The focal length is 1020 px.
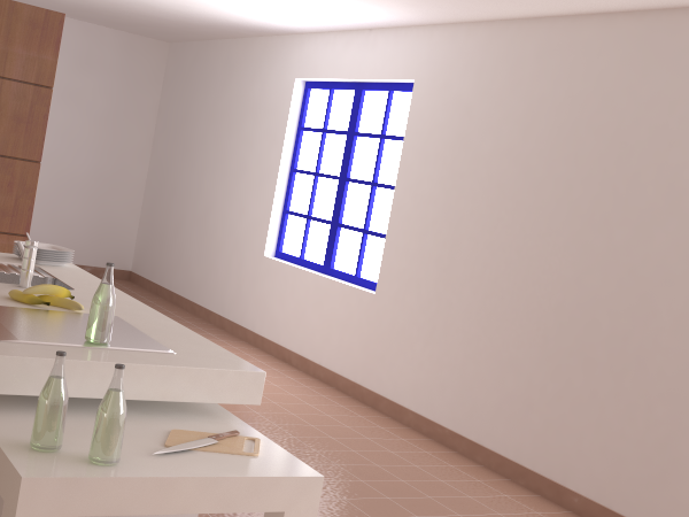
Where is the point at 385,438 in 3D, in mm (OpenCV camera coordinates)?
(235, 1029, 5827)

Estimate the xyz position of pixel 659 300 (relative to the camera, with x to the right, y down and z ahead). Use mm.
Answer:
(1467, 196, 4657)

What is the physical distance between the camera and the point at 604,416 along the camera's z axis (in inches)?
192

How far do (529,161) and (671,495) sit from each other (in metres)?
1.99

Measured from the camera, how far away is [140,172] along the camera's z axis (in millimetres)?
10721

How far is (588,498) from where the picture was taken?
4892mm

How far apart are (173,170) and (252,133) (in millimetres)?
1698

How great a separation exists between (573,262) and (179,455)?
3.11 m

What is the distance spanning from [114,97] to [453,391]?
594 centimetres

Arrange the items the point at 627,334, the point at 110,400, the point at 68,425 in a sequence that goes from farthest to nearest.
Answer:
the point at 627,334, the point at 68,425, the point at 110,400

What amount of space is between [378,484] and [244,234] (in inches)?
159

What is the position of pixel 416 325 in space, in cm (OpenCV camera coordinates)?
(45, 42, 631)

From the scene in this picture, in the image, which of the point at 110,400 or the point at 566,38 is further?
the point at 566,38

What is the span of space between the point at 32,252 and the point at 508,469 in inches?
111

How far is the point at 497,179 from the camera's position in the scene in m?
5.79

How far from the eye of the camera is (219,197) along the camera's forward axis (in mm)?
9106

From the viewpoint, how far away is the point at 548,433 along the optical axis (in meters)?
5.19

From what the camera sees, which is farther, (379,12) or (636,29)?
(379,12)

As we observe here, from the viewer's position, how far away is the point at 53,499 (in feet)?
7.34

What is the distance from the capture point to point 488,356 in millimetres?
5670

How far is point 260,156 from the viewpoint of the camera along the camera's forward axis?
850cm

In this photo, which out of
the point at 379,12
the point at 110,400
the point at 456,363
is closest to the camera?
the point at 110,400

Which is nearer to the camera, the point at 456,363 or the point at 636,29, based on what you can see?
the point at 636,29
